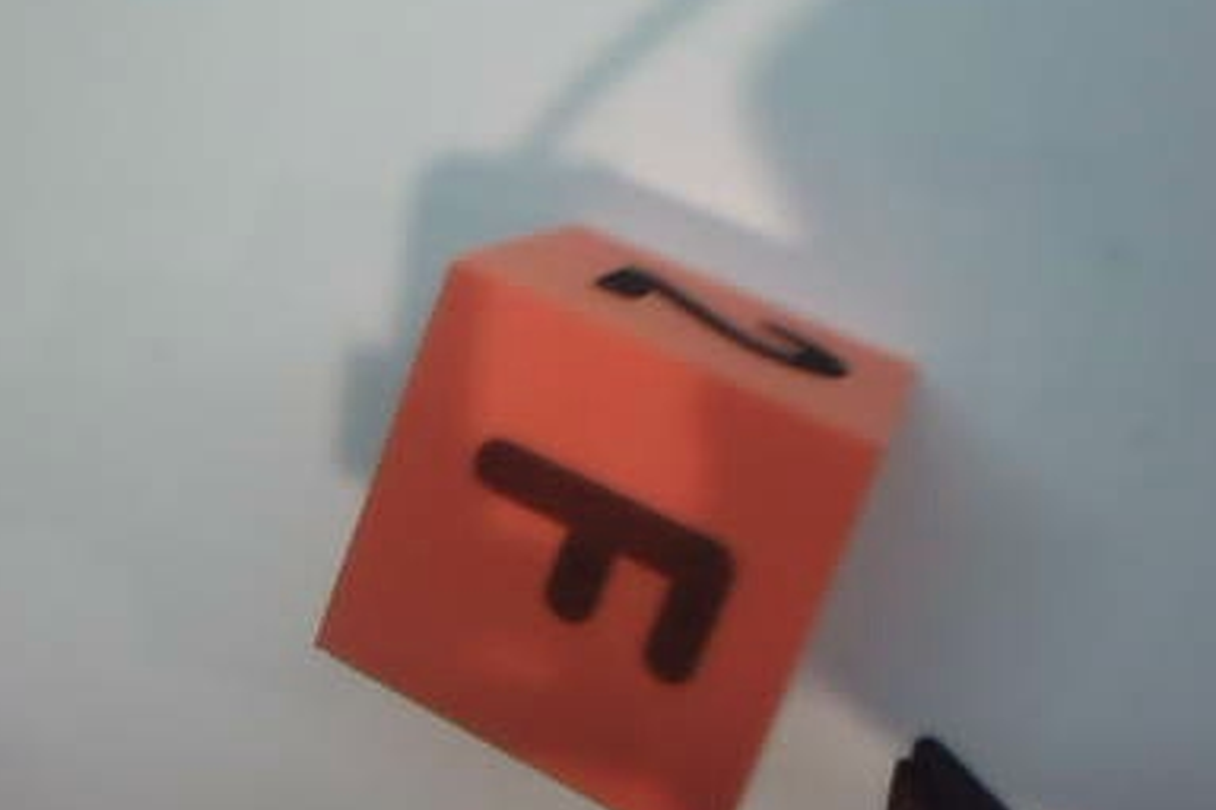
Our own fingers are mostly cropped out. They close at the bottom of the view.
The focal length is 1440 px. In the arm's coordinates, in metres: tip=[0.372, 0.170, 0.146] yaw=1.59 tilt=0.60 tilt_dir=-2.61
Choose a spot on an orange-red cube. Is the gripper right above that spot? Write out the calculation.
Orange-red cube: at (614, 541)
Spot straight below the gripper: (610, 558)
Gap right in the picture ≈ 0.001 m
Gap up in the picture ≈ 0.002 m
Picture right, in the arm's axes = (cos(yaw), sin(yaw)) = (cos(1.59), sin(1.59)) = (-0.019, 1.000)
Picture up, in the arm's axes = (-sin(yaw), cos(yaw)) = (-1.000, -0.019)
Move = gap right · picture right + gap up · picture up = 0.001 · (-0.019, 1.000) + 0.002 · (-1.000, -0.019) = (-0.002, 0.001) m
Target = tip + move = (0.372, 0.170) + (-0.002, 0.001) = (0.370, 0.171) m
Length of the move = √((-0.002)² + 0.001²) = 0.002 m
Lined up (within 0.02 m)? 0.002 < 0.02, so yes
